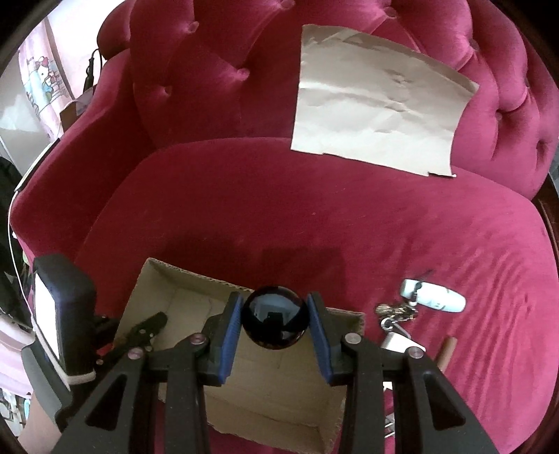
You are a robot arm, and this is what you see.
[request] What's the distance to the spot at pixel column 105, row 229 from the camera position (millimetres)?
[reply] Roughly 314 millimetres.
[request] How far is the spot at pixel column 346, row 419 from me, looking through this camera (millimetres)?
[reply] 43 millimetres, roughly.
[request] Work out whether the spot at pixel column 424, row 275 or the spot at pixel column 223, row 175 is the more distant one.
[reply] The farther one is the spot at pixel column 223, row 175.
[request] How far is the spot at pixel column 266, row 269 from where the picture was taken (millimetres)?
[reply] Depth: 244 millimetres.
